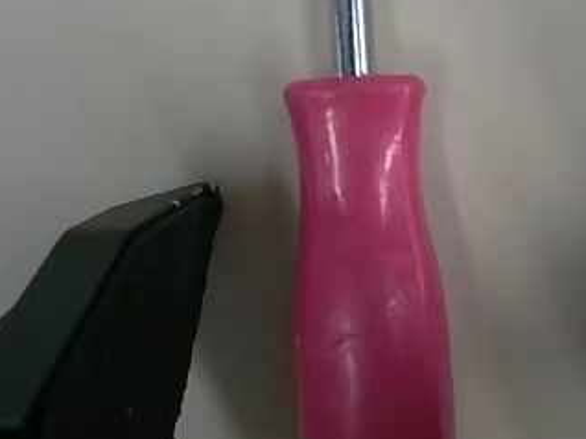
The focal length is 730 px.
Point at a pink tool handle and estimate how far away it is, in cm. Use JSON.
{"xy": [369, 307], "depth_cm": 9.0}
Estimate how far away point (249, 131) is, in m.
0.10
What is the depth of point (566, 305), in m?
0.10
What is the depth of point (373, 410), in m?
0.09
